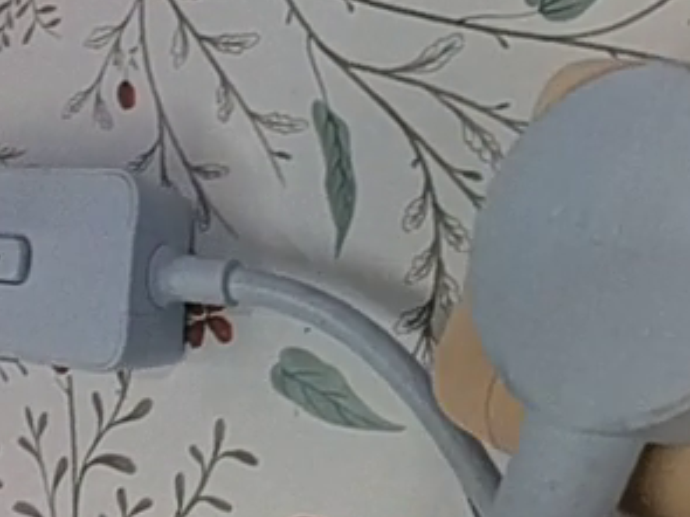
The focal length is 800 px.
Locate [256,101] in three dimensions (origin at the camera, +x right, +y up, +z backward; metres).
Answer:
(-0.022, 0.037, -0.189)

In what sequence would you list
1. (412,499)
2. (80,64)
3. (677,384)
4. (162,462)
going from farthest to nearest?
(80,64) > (162,462) > (412,499) > (677,384)

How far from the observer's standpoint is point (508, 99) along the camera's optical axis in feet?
0.55

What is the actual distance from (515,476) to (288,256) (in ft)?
0.36

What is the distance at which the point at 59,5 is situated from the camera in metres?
0.21

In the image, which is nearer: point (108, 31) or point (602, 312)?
point (602, 312)

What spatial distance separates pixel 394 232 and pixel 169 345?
0.186 ft

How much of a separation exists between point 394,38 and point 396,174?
32mm

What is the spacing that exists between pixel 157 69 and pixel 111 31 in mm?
21

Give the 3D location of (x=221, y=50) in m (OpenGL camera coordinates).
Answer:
(-0.032, 0.051, -0.194)

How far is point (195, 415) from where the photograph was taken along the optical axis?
0.19 metres

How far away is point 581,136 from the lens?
76 millimetres

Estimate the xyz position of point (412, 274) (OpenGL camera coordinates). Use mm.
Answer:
(15, -3, -171)

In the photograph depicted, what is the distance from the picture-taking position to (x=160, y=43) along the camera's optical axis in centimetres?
20.1

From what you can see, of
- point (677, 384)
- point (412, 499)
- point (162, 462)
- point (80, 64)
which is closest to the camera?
point (677, 384)

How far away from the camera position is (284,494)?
176 millimetres

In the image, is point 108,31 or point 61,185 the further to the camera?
point 108,31

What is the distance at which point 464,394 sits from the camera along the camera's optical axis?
0.343ft

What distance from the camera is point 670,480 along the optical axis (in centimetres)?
7.8

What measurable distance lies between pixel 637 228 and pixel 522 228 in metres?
0.01

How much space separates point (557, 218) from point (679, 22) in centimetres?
10.6

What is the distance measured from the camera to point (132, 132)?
200 millimetres
